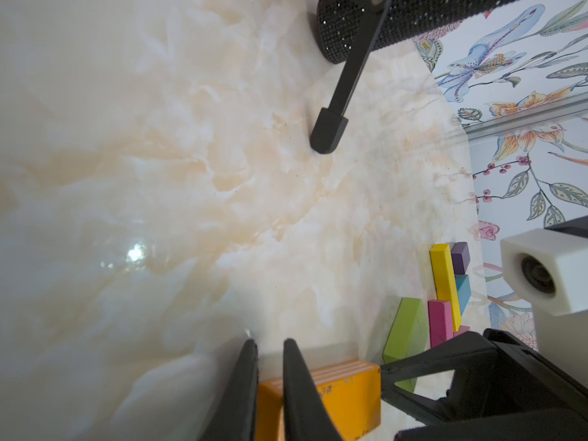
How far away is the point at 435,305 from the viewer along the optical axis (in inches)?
10.92

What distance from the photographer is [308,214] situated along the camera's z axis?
0.445ft

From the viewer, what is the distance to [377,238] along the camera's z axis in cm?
20.0

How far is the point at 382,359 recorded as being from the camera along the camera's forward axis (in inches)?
7.36

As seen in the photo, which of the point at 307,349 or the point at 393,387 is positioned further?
the point at 393,387

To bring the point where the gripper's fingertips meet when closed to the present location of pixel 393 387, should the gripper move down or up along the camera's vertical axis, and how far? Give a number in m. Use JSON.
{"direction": "down", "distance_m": 0.048}

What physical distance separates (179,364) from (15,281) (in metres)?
0.05

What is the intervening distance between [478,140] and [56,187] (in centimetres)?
91.1

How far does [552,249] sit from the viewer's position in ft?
0.40

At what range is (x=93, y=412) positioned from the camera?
0.06 m

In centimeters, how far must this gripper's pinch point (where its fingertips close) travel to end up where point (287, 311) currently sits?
2.3

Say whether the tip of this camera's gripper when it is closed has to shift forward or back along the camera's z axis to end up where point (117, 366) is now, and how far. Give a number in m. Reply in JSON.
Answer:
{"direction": "back", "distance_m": 0.032}

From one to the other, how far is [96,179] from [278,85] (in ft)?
0.31

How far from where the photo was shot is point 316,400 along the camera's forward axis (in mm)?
68

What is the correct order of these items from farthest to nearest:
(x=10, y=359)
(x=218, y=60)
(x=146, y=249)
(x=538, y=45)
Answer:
1. (x=538, y=45)
2. (x=218, y=60)
3. (x=146, y=249)
4. (x=10, y=359)

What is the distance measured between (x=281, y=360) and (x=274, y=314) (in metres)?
0.02

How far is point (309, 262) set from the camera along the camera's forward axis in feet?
0.43

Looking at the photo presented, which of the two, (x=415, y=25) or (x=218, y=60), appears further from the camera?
(x=415, y=25)

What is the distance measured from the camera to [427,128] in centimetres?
36.3

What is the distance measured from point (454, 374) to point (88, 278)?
204mm

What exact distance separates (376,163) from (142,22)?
0.594ft

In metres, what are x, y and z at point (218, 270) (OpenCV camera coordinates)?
(-0.028, 0.017, 0.090)

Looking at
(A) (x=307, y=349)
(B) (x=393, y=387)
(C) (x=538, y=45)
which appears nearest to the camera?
(A) (x=307, y=349)

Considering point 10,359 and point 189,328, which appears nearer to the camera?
point 10,359

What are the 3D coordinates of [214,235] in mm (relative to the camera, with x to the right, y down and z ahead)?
(-30, 5, 90)

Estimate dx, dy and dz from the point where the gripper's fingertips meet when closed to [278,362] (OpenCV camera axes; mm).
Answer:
(2, 9, 13)

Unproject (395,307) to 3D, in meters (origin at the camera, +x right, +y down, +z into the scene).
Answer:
(0.084, 0.068, 0.215)
